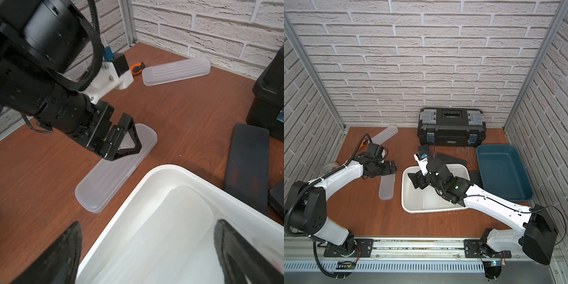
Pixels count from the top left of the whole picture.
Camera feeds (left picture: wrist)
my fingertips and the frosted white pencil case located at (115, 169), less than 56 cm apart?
yes

